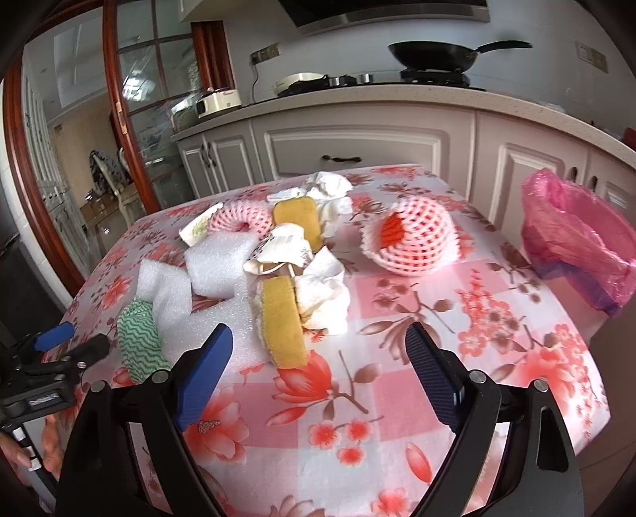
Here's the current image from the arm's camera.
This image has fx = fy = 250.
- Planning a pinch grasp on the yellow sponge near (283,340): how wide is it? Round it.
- Approximately 0.03 m.
